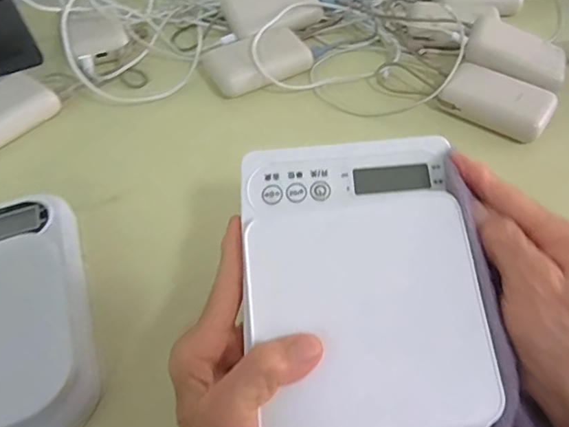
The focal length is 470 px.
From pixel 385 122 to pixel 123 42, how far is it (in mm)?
298

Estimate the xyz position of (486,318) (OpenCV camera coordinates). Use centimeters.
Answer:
(10.7, 5.5, 23.9)

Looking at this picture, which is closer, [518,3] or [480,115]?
[480,115]

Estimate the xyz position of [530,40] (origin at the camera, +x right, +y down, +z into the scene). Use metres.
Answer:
(0.253, -0.178, 0.460)

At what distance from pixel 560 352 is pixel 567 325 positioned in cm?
1.4

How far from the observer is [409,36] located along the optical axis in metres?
0.519

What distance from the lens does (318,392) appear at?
24.9 centimetres

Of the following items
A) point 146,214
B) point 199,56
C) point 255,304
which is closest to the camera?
point 255,304

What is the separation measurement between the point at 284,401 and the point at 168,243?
18.9cm

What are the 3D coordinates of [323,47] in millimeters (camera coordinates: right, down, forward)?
(46, -190, 538)

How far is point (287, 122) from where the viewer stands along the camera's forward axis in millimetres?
464

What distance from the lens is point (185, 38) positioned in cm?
55.6

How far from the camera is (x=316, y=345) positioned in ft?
0.788

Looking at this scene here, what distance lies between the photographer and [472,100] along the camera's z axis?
426 millimetres

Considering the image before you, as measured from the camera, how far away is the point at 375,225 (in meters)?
0.279

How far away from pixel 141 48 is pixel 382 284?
40.7cm

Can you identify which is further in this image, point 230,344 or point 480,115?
point 480,115

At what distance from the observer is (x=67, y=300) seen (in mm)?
336

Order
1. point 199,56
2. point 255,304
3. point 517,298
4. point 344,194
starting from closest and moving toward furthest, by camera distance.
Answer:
point 517,298
point 255,304
point 344,194
point 199,56

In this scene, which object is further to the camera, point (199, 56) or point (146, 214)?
point (199, 56)

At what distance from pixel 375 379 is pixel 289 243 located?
0.293 feet

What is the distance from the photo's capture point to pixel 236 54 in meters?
0.487

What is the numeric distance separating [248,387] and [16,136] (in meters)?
0.359
